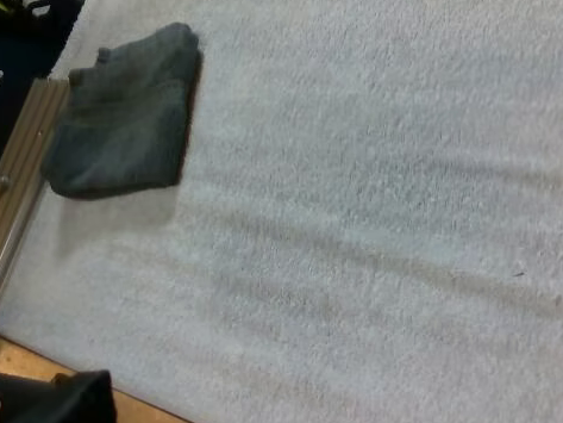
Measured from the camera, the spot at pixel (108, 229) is 26 inches away.
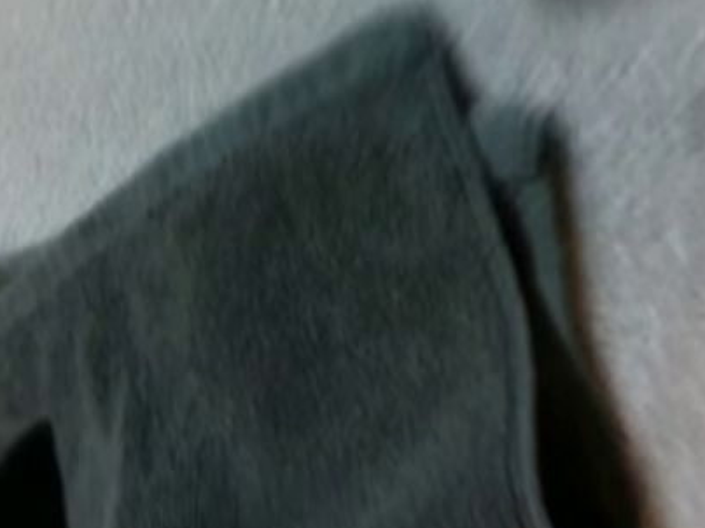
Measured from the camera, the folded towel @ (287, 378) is 12 inches away.
